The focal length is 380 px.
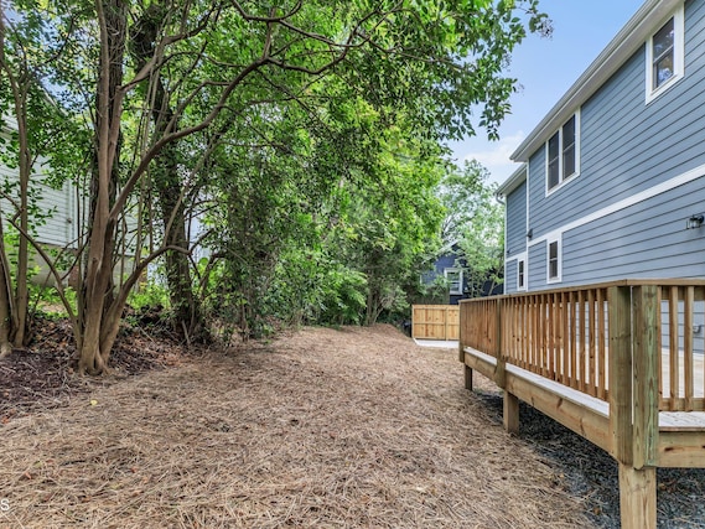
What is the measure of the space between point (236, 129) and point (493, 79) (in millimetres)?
2867

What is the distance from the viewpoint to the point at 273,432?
2.63m

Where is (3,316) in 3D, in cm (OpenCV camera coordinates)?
(-309, 46, 347)

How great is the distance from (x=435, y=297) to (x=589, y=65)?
39.1 ft

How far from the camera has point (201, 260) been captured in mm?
5089

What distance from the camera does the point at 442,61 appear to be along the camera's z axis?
3.24m

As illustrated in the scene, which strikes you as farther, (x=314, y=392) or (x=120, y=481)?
(x=314, y=392)

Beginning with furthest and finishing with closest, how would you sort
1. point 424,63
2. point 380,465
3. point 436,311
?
1. point 436,311
2. point 424,63
3. point 380,465

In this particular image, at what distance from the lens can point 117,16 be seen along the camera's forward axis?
11.5 ft

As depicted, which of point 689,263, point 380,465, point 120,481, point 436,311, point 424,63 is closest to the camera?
point 120,481

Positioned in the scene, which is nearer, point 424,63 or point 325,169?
point 424,63

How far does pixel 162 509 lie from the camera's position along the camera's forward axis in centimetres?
177

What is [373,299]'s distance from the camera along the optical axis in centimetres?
1330

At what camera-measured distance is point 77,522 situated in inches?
64.9

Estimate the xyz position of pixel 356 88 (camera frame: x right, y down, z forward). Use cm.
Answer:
(4, -185, 399)

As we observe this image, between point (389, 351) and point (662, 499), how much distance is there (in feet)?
18.9

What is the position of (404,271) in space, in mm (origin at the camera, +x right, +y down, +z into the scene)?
(1853, 264, 13349)

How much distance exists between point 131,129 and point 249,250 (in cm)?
228

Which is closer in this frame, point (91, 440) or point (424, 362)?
point (91, 440)

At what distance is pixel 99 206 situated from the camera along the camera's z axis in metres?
3.37

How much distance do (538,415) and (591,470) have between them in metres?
1.30

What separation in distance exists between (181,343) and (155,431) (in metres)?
2.68

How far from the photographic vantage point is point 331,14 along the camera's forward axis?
4269 mm
